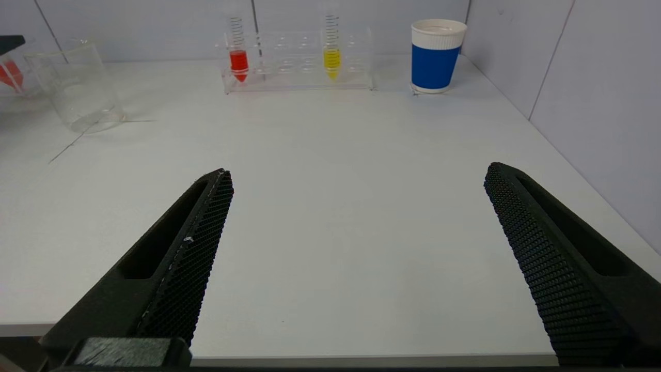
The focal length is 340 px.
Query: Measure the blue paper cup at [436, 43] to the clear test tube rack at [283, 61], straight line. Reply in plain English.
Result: Straight-line distance, the blue paper cup at [436, 43] to the clear test tube rack at [283, 61]: 28.7 cm.
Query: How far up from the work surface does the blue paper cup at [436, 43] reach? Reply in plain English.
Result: The blue paper cup at [436, 43] rises 9.2 cm from the work surface.
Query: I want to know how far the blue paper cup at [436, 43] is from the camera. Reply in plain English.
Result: Relative to the camera, the blue paper cup at [436, 43] sits at a depth of 46.1 cm.
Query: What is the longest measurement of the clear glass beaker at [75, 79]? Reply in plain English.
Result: The actual length of the clear glass beaker at [75, 79] is close to 10.5 cm.
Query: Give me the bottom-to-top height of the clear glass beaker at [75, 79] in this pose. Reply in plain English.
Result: The clear glass beaker at [75, 79] rises 10.3 cm from the work surface.
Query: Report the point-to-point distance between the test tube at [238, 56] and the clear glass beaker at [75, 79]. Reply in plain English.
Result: The real-world distance between the test tube at [238, 56] and the clear glass beaker at [75, 79] is approximately 21.4 cm.
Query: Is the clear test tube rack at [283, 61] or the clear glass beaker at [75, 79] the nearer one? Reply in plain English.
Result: Between the clear test tube rack at [283, 61] and the clear glass beaker at [75, 79], the lens is nearest to the clear glass beaker.
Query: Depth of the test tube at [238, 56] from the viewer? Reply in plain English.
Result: From the look of it, the test tube at [238, 56] is 51.7 cm from the camera.
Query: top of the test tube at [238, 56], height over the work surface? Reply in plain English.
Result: The top of the test tube at [238, 56] is 10.9 cm above the work surface.
